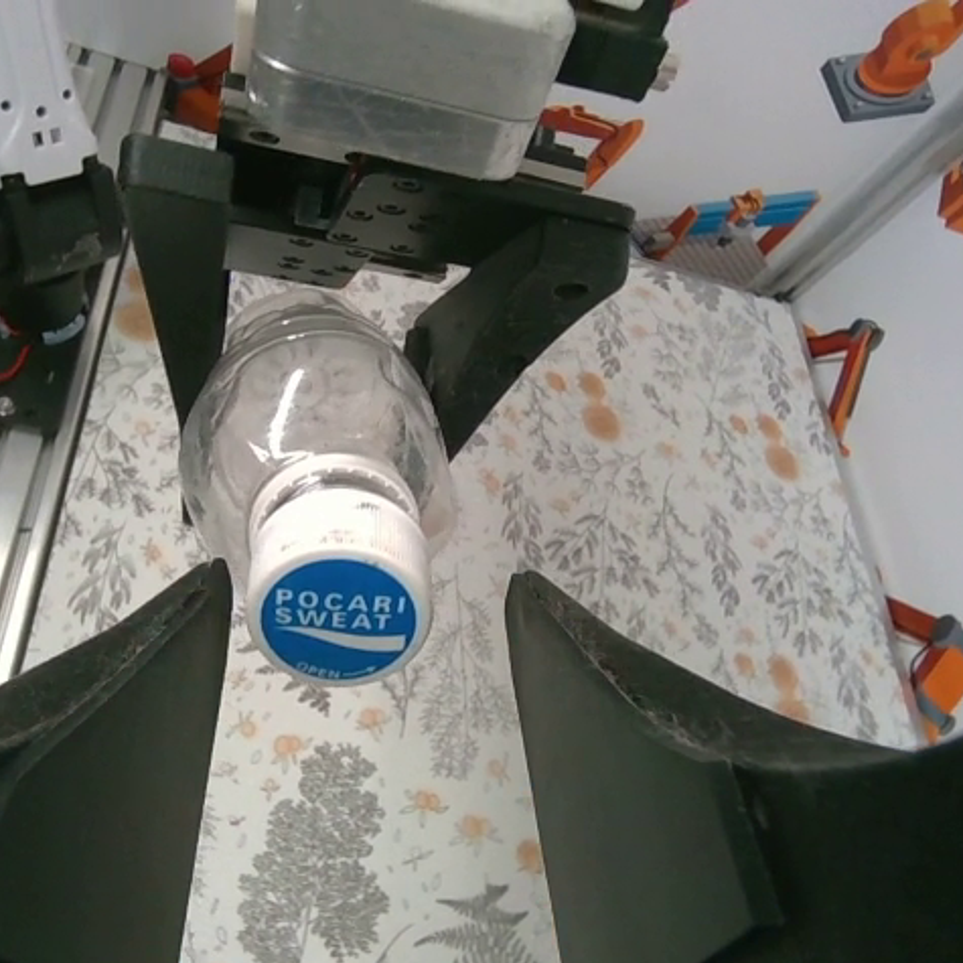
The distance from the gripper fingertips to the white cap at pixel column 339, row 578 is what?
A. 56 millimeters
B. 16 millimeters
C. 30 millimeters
C
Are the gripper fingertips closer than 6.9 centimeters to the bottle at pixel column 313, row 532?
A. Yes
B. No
A
